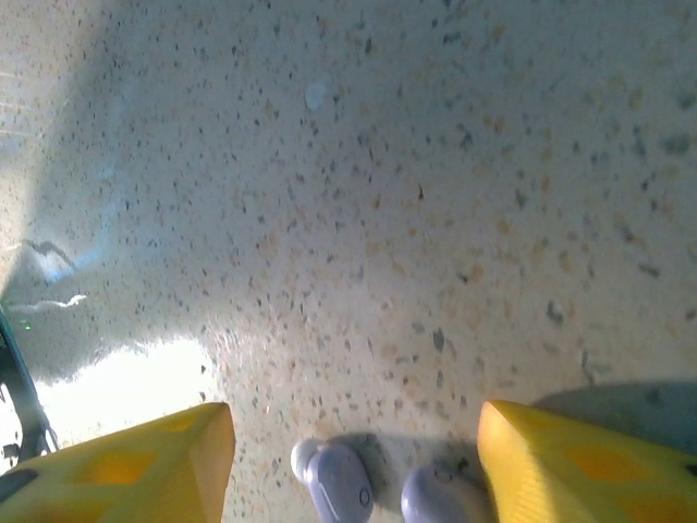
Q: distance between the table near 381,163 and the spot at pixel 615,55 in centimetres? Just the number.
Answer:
5.1
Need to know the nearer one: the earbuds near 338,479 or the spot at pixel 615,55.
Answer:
spot at pixel 615,55
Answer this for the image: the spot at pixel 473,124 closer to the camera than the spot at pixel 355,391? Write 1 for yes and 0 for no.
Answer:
1
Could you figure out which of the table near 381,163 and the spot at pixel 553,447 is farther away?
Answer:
table near 381,163
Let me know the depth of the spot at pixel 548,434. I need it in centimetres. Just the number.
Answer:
7.3
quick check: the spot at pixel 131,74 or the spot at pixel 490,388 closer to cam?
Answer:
spot at pixel 490,388
